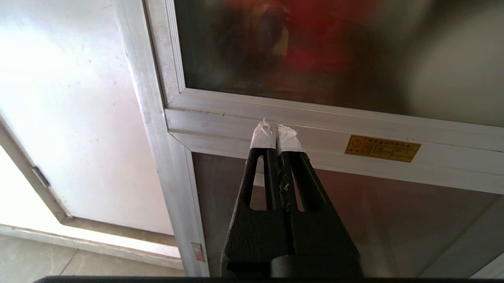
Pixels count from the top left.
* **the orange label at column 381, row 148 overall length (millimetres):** 92
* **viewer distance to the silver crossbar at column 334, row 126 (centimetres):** 34.3
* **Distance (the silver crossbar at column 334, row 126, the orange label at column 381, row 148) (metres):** 0.073
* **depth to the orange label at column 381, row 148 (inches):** 13.7
